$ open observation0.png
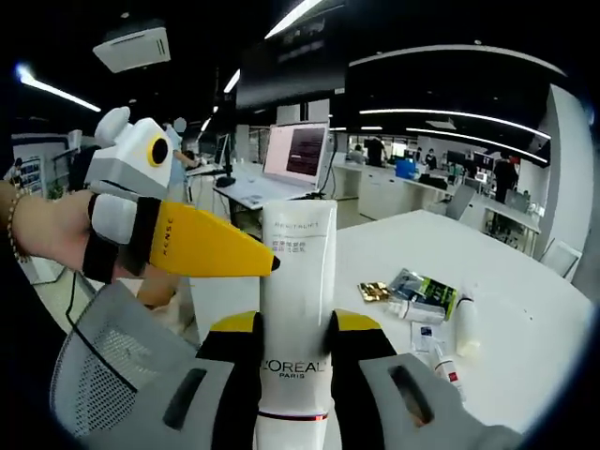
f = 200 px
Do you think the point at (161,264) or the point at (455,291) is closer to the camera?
the point at (161,264)
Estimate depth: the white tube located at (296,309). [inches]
about 4.1 inches
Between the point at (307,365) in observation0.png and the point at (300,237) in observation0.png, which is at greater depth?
the point at (300,237) in observation0.png
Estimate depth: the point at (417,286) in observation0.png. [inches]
about 14.8 inches
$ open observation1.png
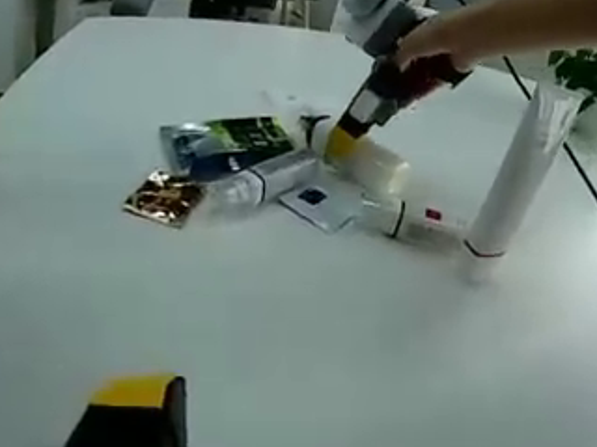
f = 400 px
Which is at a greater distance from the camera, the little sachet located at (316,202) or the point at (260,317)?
the little sachet located at (316,202)
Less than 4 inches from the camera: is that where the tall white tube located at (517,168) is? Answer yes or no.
no
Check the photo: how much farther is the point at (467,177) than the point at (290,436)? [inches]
about 11.3 inches
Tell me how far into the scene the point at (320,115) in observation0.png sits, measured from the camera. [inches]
about 169.5 inches
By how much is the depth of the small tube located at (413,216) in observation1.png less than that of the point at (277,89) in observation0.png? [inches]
9.2 inches
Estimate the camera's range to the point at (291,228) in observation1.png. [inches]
about 13.9 inches
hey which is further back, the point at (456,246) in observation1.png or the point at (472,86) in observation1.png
the point at (472,86) in observation1.png
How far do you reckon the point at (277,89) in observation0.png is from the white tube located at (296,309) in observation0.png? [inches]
about 28.2 inches
